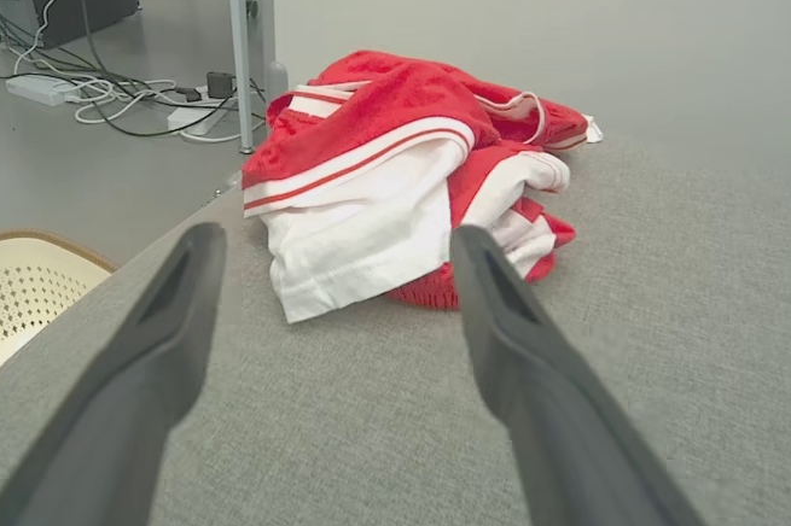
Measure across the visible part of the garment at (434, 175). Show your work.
Physical span ≈ 17.2 cm
Endpoints: (246, 196), (560, 162)
Apparent span = sqrt((560 - 246)^2 + (196 - 162)^2) = 316 px
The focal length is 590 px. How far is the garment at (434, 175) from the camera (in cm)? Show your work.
Depth = focal length * physical span / apparent span = 590 * 17.2 / 316 = 32.1 cm
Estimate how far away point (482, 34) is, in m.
0.837
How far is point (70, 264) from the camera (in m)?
0.731
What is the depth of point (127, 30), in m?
2.196
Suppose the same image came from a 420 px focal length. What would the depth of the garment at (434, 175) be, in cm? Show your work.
Depth = focal length * physical span / apparent span = 420 * 17.2 / 316 = 22.9 cm
